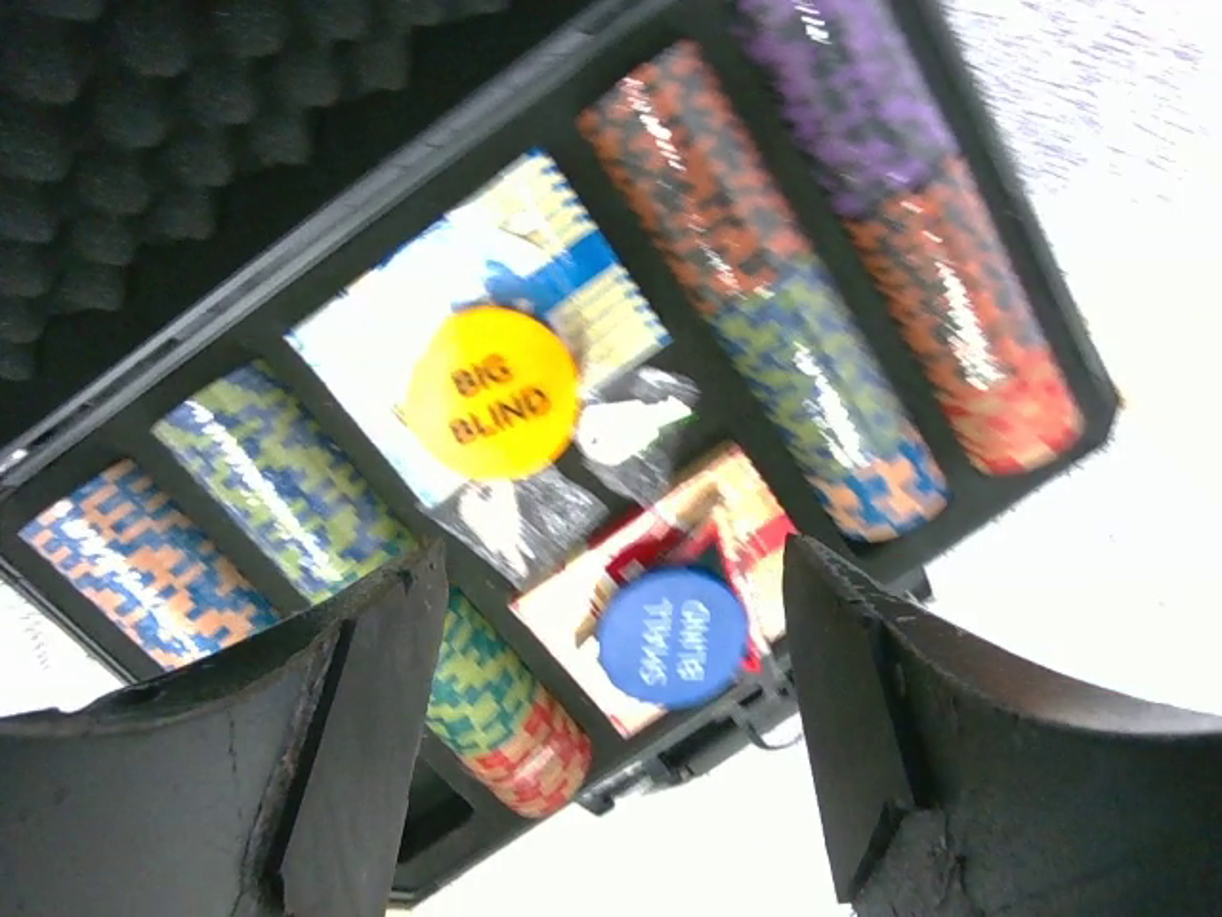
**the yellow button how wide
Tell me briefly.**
The yellow button: about 0.046 m.

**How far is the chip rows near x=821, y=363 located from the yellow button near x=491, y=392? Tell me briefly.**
I'd say 0.098 m.

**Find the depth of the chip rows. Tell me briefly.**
Its depth is about 0.223 m.

